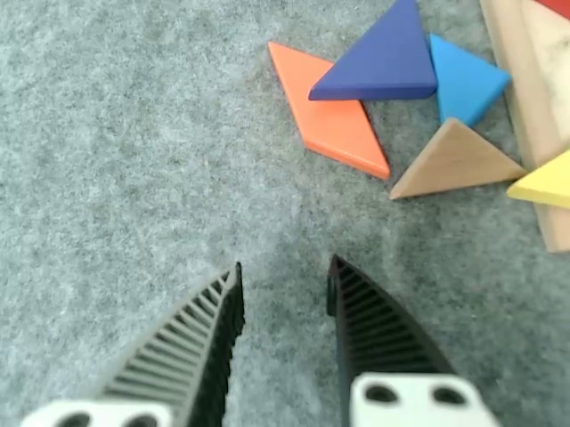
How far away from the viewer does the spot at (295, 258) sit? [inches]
~5.6 inches.
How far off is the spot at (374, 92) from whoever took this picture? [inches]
~5.7 inches.
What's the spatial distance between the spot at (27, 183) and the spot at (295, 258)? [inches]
~4.3 inches.
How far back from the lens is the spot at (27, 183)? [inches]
~6.3 inches.
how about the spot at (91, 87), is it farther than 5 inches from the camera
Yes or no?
Yes.
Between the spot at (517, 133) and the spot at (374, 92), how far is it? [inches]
~2.0 inches.
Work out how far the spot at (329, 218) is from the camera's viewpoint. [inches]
~5.6 inches.
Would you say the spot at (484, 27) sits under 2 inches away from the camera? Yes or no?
No.
